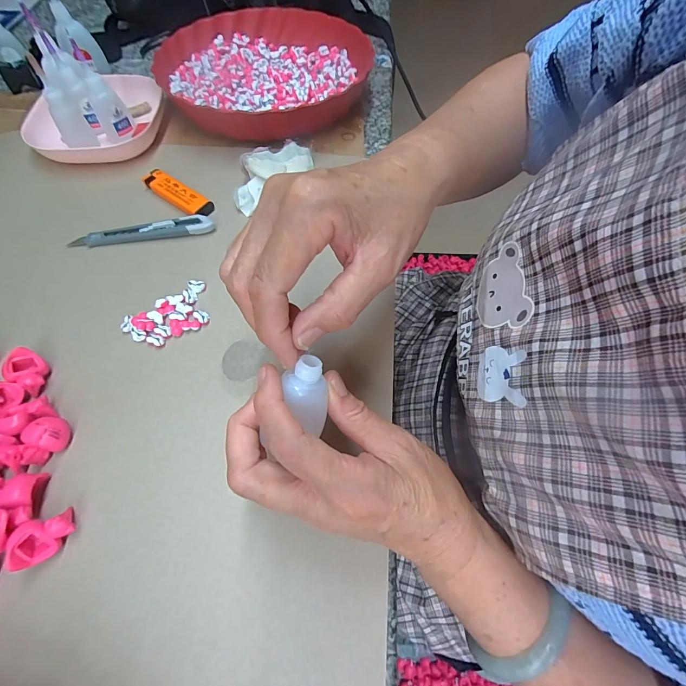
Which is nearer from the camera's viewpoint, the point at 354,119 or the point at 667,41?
the point at 667,41

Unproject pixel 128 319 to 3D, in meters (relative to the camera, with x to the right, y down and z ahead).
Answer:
(-0.177, -0.019, 0.296)

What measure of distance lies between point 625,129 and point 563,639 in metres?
0.260

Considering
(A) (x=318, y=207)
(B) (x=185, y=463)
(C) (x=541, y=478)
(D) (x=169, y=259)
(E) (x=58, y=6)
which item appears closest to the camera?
(A) (x=318, y=207)

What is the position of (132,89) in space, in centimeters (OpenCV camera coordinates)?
(-25.5, -30.8, 43.5)

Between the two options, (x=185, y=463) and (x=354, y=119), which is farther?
(x=354, y=119)

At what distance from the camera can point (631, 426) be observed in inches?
5.44

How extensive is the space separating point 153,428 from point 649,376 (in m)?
0.287

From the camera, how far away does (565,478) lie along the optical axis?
0.161m

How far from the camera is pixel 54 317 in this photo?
31.1 centimetres

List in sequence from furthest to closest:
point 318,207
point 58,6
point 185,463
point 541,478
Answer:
point 58,6 > point 185,463 > point 541,478 > point 318,207

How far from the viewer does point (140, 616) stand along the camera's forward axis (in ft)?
0.694

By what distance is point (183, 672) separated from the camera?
201 millimetres

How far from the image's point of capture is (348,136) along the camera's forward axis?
0.424 meters

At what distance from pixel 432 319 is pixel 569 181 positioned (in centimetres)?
21.3

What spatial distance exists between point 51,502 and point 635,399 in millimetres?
336

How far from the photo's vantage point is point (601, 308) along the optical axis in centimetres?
15.5

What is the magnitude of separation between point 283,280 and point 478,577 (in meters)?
0.185

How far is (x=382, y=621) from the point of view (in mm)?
217

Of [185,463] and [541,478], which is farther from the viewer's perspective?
[185,463]

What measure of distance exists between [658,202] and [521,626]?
0.209m

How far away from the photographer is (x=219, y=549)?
0.226 metres

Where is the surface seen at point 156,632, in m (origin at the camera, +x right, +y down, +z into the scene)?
(-0.108, 0.168, 0.208)
